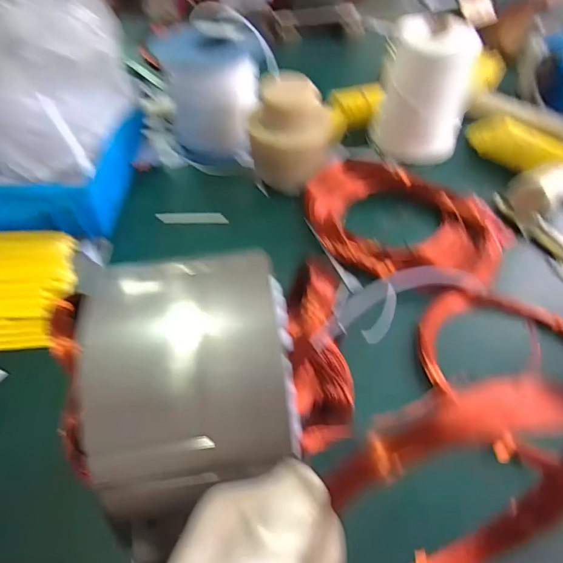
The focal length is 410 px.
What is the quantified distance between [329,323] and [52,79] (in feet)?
1.54

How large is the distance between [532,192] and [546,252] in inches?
3.09

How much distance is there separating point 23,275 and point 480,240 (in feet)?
1.76

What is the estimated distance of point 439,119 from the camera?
0.58 meters

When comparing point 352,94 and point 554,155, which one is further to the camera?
point 352,94

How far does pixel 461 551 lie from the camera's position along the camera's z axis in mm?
247

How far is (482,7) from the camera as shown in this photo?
0.88 meters

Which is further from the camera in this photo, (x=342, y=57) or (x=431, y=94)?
(x=342, y=57)

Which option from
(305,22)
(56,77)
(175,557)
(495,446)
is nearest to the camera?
(175,557)

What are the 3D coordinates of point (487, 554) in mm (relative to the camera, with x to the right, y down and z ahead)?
(122, 162, 243)

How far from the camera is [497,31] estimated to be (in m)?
0.84

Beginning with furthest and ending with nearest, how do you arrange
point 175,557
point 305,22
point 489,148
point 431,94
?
point 305,22 > point 489,148 > point 431,94 > point 175,557

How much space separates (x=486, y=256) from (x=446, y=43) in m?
0.28

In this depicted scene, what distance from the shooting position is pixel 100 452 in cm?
20.0

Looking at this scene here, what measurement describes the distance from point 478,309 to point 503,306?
2.5 centimetres

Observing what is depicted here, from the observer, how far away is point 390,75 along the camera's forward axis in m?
0.56

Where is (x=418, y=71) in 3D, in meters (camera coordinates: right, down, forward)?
(0.179, -0.274, 0.536)

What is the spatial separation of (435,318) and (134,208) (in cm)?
40.7

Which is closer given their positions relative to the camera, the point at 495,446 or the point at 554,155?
the point at 495,446

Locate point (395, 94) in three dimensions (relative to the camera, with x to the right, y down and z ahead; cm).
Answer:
(15.8, -25.8, 56.6)

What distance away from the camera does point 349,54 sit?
0.94 m

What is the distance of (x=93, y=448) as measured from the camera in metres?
0.20

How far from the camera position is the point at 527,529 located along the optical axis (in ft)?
0.77
